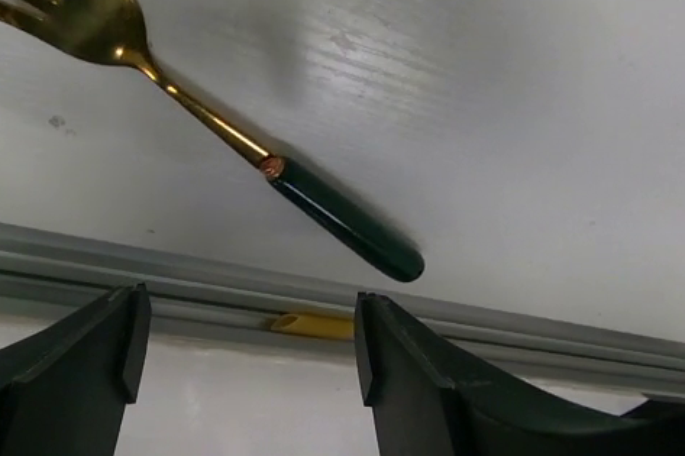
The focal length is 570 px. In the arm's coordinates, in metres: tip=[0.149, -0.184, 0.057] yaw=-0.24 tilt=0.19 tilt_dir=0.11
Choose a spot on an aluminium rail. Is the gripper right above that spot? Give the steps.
Aluminium rail: pixel (242, 284)
Where the gripper would land: (225, 177)
Error right in the image ≈ 0.004 m
Error up in the image ≈ -0.057 m
Image right, in the arm's axes = (cos(yaw), sin(yaw)) = (cos(-0.24), sin(-0.24)) = (0.971, -0.238)
Image up, in the arm's axes = (-sin(yaw), cos(yaw)) = (0.238, 0.971)
Move = error right × image right + error up × image up = 0.004 × (0.971, -0.238) + (-0.057) × (0.238, 0.971) = (-0.010, -0.056) m
New position = tip + move = (0.149, -0.184) + (-0.010, -0.056) = (0.139, -0.240) m
Length of the move = √((-0.010)² + (-0.056)²) = 0.057 m
Lined up (within 0.02 m)? 0.057 ≥ 0.02, so no
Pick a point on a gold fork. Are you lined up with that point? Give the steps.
Gold fork: pixel (155, 74)
Where the gripper would land: (225, 177)
Error right in the image ≈ -0.016 m
Error up in the image ≈ 0.040 m
Image right, in the arm's axes = (cos(yaw), sin(yaw)) = (cos(-0.24), sin(-0.24)) = (0.971, -0.238)
Image up, in the arm's axes = (-sin(yaw), cos(yaw)) = (0.238, 0.971)
Move = error right × image right + error up × image up = -0.016 × (0.971, -0.238) + 0.040 × (0.238, 0.971) = (-0.006, 0.043) m
New position = tip + move = (0.149, -0.184) + (-0.006, 0.043) = (0.143, -0.141) m
Length of the move = √((-0.006)² + 0.043²) = 0.043 m
Lined up (within 0.02 m)? 0.043 ≥ 0.02, so no
